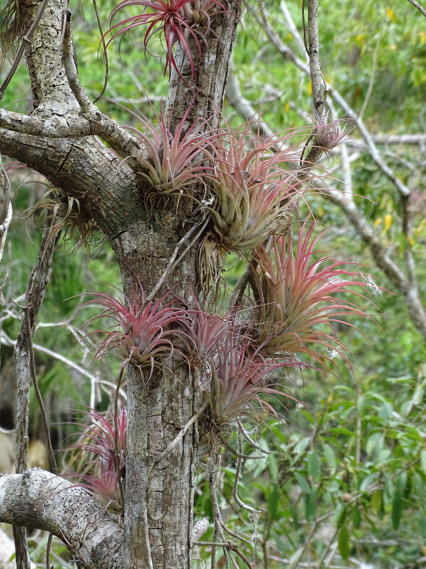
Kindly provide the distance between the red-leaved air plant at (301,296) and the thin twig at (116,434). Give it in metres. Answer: 0.330 m
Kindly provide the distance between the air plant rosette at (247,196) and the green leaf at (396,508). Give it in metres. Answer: 1.102 m
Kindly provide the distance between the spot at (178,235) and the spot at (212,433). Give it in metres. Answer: 0.269 m
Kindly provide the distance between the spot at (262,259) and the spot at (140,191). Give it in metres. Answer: 0.203 m
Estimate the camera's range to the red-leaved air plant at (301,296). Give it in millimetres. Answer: 1081 mm
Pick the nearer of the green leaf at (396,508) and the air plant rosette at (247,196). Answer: the air plant rosette
